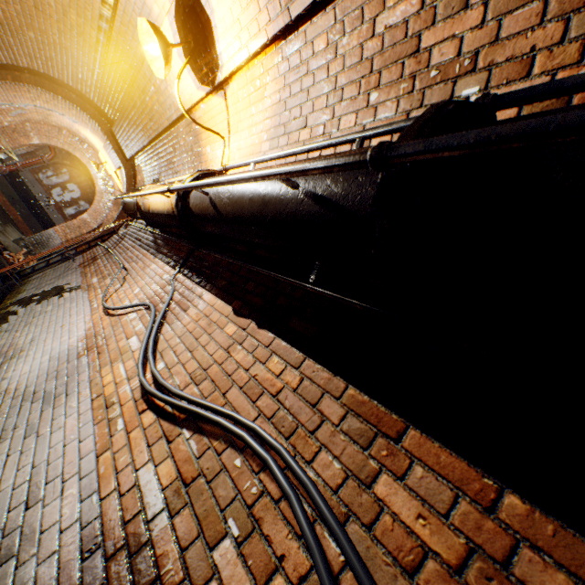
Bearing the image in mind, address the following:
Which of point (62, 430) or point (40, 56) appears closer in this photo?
point (62, 430)

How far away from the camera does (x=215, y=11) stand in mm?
2598

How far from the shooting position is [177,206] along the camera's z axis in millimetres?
2301

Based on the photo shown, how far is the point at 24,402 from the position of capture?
2480mm

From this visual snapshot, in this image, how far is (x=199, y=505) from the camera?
125 cm

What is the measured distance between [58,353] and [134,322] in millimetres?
883

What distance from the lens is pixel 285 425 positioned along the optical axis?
1.38 m

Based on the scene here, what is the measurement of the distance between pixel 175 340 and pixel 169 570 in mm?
1575

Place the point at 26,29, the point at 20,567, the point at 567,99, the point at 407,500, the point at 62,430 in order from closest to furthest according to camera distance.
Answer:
the point at 407,500 < the point at 567,99 < the point at 20,567 < the point at 62,430 < the point at 26,29

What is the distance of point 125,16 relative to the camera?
3.93m

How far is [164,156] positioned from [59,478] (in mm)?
5781

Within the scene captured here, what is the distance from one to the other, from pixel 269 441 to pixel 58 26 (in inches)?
293

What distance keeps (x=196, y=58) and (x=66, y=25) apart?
3.68 metres

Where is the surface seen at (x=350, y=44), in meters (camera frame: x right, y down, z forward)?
(0.37, -1.59, 1.87)

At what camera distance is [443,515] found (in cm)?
89

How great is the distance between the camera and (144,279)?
13.5 ft

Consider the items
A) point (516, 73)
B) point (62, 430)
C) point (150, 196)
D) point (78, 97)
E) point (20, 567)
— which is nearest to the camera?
point (516, 73)

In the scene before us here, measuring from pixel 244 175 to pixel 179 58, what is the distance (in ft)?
11.0

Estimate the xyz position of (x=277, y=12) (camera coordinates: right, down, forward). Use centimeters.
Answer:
(-11, -203, 212)

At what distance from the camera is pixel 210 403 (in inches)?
63.0

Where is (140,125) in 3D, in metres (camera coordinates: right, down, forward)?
(-3.08, -3.38, 5.92)

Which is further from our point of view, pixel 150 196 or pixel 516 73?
pixel 150 196
